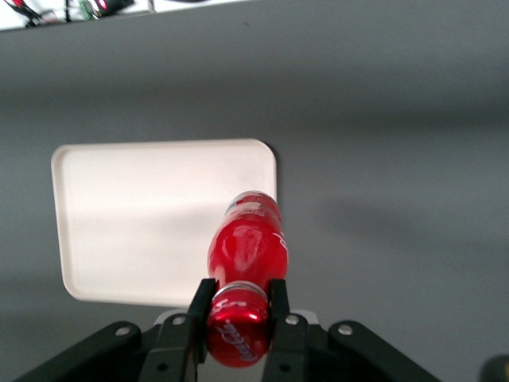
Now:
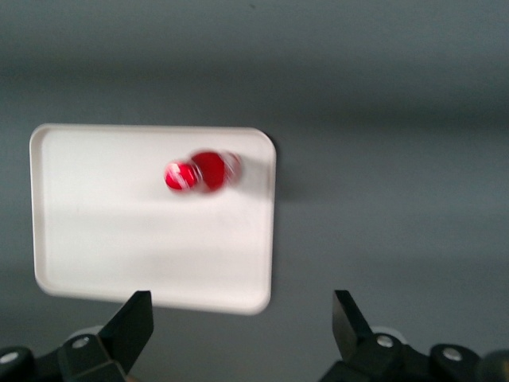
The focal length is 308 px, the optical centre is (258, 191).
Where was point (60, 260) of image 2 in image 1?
[84, 268]
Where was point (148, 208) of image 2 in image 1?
[161, 218]
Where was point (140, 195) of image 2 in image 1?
[153, 206]
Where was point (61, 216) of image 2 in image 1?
[83, 229]
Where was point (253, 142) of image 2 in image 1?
[254, 152]
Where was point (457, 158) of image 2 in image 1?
[450, 157]
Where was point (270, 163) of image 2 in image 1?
[271, 171]
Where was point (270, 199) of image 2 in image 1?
hidden
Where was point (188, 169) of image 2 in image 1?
moved
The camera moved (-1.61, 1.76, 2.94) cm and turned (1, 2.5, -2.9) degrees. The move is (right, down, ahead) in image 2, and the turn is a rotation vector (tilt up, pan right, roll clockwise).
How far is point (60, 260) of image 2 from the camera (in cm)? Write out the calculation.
In image 1: (84, 268)
Lens distortion: small
Without the rotation = (84, 268) rotated by (-1, -2.5, 2.9) degrees = (61, 266)
Disparity in y = 266 − 260 = 6 px, too small to triangulate
Depth ≈ 48.6 cm
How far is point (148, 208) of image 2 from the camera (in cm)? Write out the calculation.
In image 1: (161, 218)
Lens distortion: small
Without the rotation = (161, 218) rotated by (-1, -2.5, 2.9) degrees = (144, 218)
Disparity in y = 218 − 208 = 10 px
Pixels from centre = 218 − 191 = 27 px
Depth = (focal length × move down − pixels from centre × move ahead) ÷ disparity = (308 × 1.76 − 27 × 2.94) ÷ 10 = (542.08 − 79.38) ÷ 10 = 462.7 ÷ 10 = 46.3 cm
